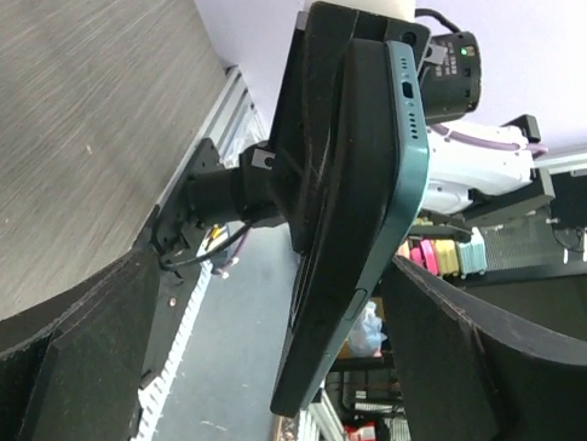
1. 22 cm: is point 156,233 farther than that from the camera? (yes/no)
yes
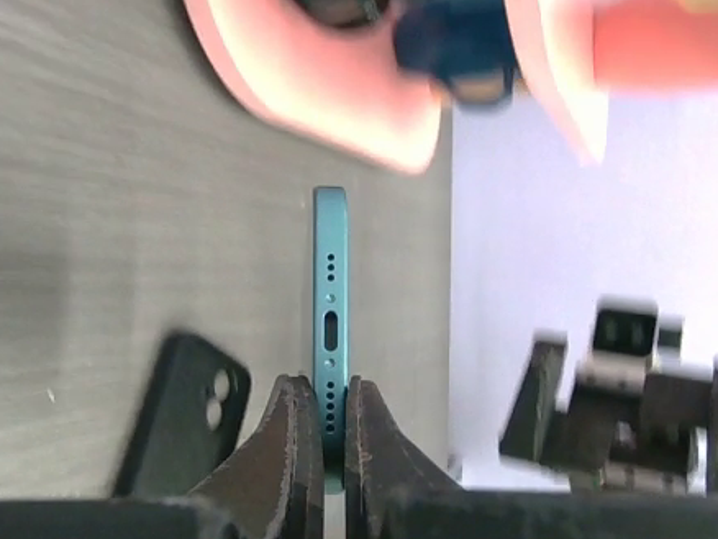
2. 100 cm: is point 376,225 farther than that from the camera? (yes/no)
no
